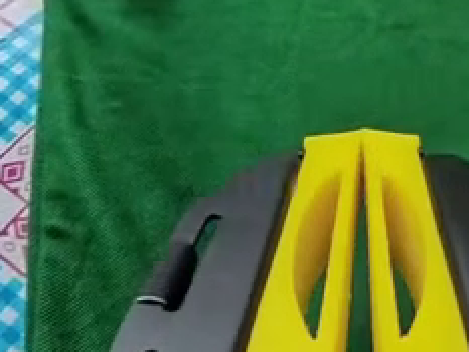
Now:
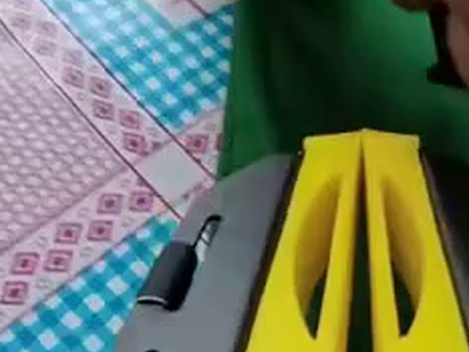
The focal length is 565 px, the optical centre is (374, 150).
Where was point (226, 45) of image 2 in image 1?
[36, 58]
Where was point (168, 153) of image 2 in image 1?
out of view
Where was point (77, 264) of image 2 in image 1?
out of view
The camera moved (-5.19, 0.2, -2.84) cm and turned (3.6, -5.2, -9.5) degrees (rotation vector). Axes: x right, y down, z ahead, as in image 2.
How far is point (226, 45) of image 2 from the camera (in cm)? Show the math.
In image 1: (36, 58)
Lens distortion: too large to triangulate
Depth by eye ~ 27.4 cm
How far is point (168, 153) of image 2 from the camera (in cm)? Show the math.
In image 1: out of view, so can't triangulate
Depth by eye ~ 23.6 cm
